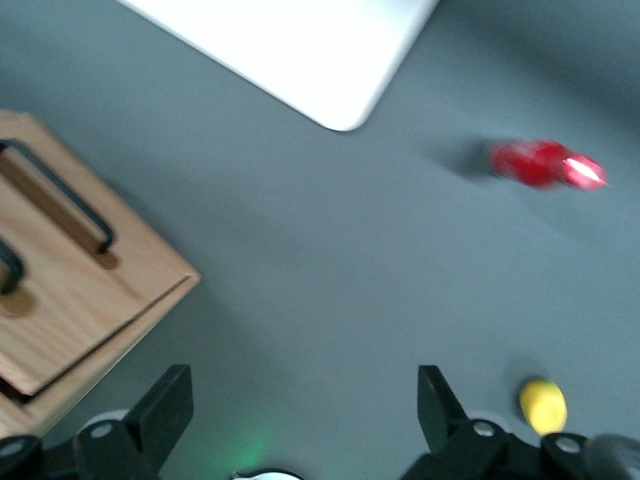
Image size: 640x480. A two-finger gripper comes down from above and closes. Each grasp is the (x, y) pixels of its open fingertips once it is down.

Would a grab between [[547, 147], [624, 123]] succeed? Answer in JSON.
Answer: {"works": false, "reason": "misses"}

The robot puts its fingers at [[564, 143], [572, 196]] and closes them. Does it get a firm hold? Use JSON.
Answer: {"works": true}

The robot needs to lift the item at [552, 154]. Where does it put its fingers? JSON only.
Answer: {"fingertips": [[551, 139], [573, 205]]}

